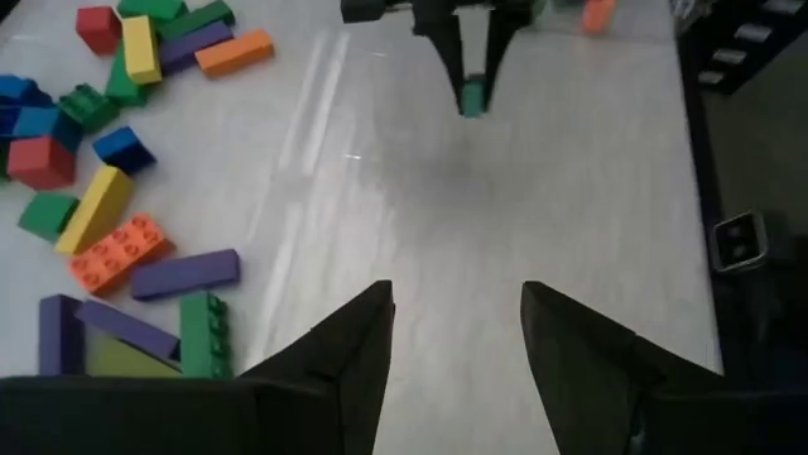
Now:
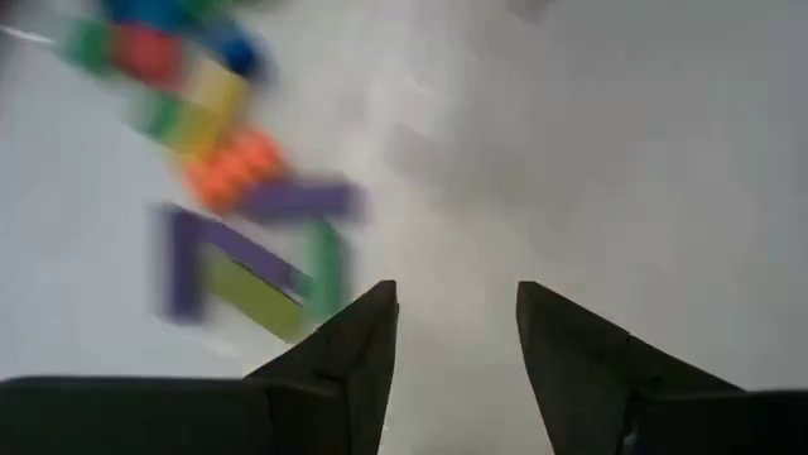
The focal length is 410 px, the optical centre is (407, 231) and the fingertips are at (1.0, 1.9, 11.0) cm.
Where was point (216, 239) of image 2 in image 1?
[97, 319]
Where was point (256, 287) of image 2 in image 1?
[139, 360]
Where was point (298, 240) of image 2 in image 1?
[183, 312]
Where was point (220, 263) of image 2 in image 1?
[101, 342]
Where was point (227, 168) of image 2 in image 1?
[108, 254]
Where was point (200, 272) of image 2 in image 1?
[82, 353]
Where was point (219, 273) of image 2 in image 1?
[100, 351]
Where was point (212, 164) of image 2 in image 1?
[94, 252]
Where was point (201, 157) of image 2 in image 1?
[83, 247]
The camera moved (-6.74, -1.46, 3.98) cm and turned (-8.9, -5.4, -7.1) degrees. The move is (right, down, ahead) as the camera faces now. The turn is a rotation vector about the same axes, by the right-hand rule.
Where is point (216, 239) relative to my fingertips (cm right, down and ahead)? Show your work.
Same point in image 1: (97, 319)
Lens distortion: small
Without the rotation = (97, 319) rotated by (8.9, 5.4, 7.1) degrees = (153, 217)
Parallax in x = 153 - 216 = -63 px
Pixels from centre = 153 - 407 = -254 px
Depth = (focal length × move right - pixels from centre × move ahead) / parallax = (410 × (-6.74) - (-254) × 3.98) / (-63) = (-2763.4 - (-1010.92)) / (-63) = -1752.48 / (-63) = 27.8 cm
Right of the camera = (x - centre x) × depth / focal length = (216 - 407) × 27.8 / 410 = -13.0 cm
Down from the camera = (y - centre y) × depth / focal length = (239 - 231) × 27.8 / 410 = 0.5 cm
From the fingertips = (right, down, depth) - fingertips = (-13.0, 0.5, 27.8) - (1.0, 1.9, 11.0) = (-14.0, -1.4, 16.8) cm
Between the fingers? no
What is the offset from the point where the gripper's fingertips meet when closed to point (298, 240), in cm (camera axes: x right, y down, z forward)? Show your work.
Same point in image 1: (183, 312)
Lens distortion: small
Without the rotation = (183, 312) rotated by (8.9, 5.4, 7.1) degrees = (229, 221)
Parallax in x = 229 - 298 = -69 px
Pixels from centre = 229 - 407 = -178 px
Depth = (focal length × move right - pixels from centre × move ahead) / parallax = (410 × (-6.74) - (-178) × 3.98) / (-69) = (-2763.4 - (-708.44)) / (-69) = -2054.96 / (-69) = 29.8 cm
Right of the camera = (x - centre x) × depth / focal length = (298 - 407) × 29.8 / 410 = -7.9 cm
Down from the camera = (y - centre y) × depth / focal length = (240 - 231) × 29.8 / 410 = 0.7 cm
From the fingertips = (right, down, depth) - fingertips = (-7.9, 0.7, 29.8) - (1.0, 1.9, 11.0) = (-8.9, -1.2, 18.8) cm
Between the fingers? no
